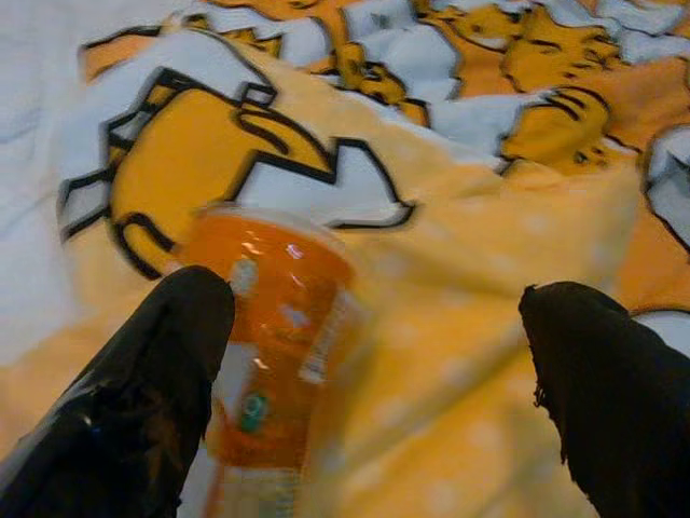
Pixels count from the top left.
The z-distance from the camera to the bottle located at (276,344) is 13.1cm.
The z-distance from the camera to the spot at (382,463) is 15.0cm.
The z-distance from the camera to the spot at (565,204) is 20.8cm.
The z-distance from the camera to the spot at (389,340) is 16.9cm.
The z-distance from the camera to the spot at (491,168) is 25.5cm.
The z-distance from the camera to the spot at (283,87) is 24.1cm.
